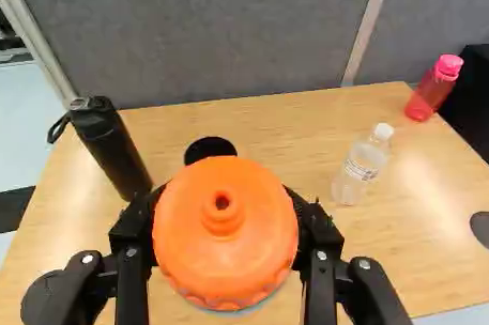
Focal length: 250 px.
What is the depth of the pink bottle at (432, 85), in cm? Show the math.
Actual span: about 6.7 cm
Edges: (423, 79), (447, 95)
Apparent span = sqrt((447 - 423)^2 + (95 - 79)^2) = 29 px
Distance from the camera = focal length * actual span / apparent span = 250 * 6.7 / 29 = 57.8 cm
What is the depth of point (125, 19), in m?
0.620
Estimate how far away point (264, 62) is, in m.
0.750
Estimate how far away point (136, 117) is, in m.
0.756
